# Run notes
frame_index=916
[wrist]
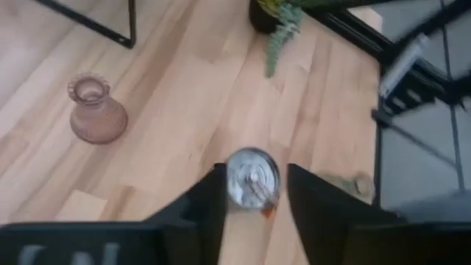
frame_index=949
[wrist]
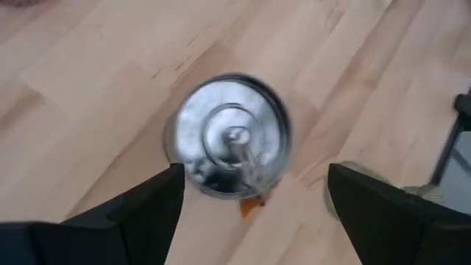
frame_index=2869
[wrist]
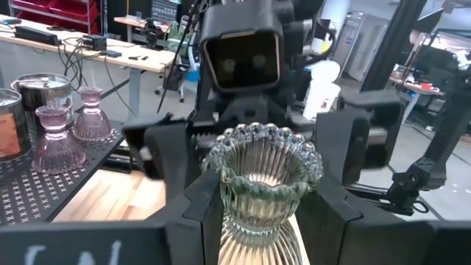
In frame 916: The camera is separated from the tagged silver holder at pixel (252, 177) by 284 mm.
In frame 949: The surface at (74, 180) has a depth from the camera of 187 mm.
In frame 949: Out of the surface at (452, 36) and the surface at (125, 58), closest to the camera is the surface at (125, 58).
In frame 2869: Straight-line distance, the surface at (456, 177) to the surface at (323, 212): 3859 mm.
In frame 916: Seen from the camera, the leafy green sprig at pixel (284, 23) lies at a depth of 446 mm.
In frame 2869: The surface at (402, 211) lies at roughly 680 mm from the camera.
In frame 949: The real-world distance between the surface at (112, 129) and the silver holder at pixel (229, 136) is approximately 116 mm.
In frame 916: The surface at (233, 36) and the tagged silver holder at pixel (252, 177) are 302 mm apart.
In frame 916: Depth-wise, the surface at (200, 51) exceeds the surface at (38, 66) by 105 mm.
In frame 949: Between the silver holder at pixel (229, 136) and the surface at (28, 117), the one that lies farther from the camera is the surface at (28, 117).
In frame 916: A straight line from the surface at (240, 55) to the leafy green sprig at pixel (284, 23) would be 101 mm long.
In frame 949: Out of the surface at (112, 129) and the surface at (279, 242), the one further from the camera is the surface at (279, 242).
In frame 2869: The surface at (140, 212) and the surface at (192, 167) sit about 410 mm from each other.
